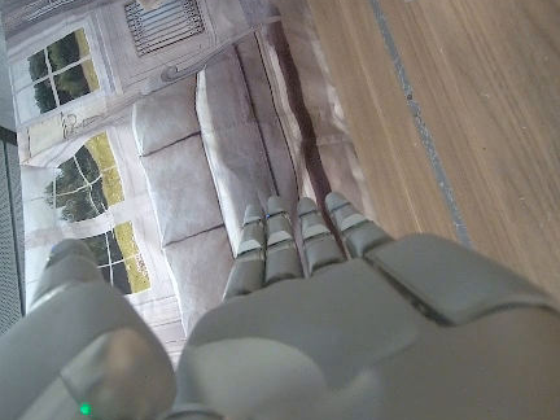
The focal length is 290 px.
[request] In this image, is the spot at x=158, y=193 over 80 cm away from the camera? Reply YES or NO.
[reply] NO
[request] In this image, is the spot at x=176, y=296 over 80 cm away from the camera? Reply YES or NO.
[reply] NO
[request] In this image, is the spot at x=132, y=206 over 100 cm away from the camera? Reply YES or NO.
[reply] NO
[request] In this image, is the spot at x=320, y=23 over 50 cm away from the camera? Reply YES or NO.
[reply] YES
